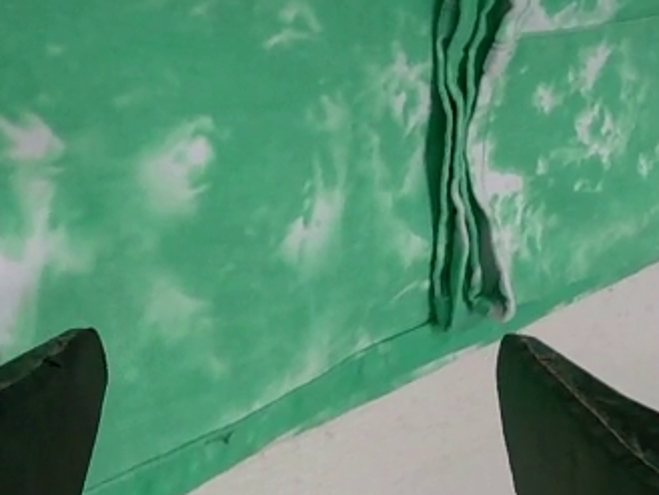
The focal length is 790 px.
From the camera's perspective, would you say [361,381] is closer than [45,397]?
No

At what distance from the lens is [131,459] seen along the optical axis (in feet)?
0.847

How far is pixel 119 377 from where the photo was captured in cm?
25.1

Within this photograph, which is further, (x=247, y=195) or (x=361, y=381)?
(x=361, y=381)

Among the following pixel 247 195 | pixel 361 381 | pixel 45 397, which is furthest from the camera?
pixel 361 381

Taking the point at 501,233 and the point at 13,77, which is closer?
the point at 13,77

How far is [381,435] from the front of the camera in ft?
1.160

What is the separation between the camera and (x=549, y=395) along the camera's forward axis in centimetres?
11.6

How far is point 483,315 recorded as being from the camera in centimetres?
35.6

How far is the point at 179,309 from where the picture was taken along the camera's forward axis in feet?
0.860

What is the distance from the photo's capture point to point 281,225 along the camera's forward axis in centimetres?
28.3

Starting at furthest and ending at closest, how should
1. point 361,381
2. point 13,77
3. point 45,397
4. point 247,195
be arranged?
point 361,381 > point 247,195 > point 13,77 > point 45,397

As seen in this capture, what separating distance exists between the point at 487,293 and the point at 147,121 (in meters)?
0.179

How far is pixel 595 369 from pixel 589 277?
95 mm

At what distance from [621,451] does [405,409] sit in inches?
10.93

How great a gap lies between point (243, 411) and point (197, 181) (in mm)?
89

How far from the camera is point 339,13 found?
268 millimetres

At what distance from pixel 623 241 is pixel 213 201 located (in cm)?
25.4

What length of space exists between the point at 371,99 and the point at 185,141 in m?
0.078

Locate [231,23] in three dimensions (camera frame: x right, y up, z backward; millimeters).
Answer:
(-31, 70, -248)

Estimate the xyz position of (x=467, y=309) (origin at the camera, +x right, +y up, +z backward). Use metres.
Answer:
(0.061, -0.028, -0.350)

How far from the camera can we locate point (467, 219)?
33.3cm

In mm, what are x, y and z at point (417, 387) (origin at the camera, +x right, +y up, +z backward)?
(41, -65, -363)
